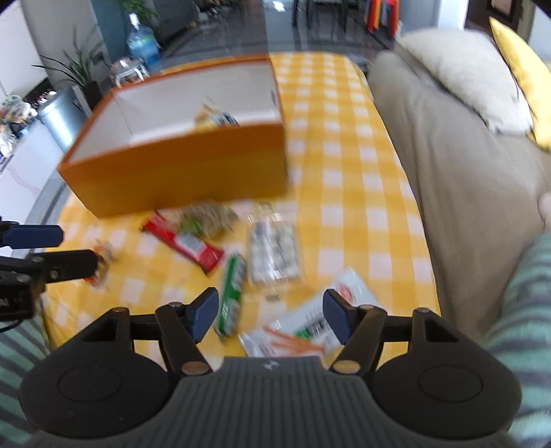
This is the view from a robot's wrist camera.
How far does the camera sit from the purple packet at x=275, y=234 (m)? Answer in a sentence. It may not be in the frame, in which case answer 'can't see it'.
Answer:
can't see it
Give the pixel coordinates of a white packet. It may not be in the frame, in which case answer 'can't see it'.
Answer:
x=303, y=327
Please report the distance between the lens and the red bar. (Unit: m) Answer in a sentence. It may not be in the frame, in which case answer 'can't see it'.
Answer:
The distance between the lens and the red bar is 0.278 meters.
Point to an orange box, then give the depth in m. It may not be in the frame, in which case answer 'can't see it'.
Answer:
x=178, y=172, 0.268 meters
Which is nearest the camera out of pixel x=457, y=247 and pixel x=418, y=65? Answer in a sentence.
Answer:
From the camera's viewpoint, the closer of pixel x=457, y=247 and pixel x=418, y=65 is pixel x=457, y=247.
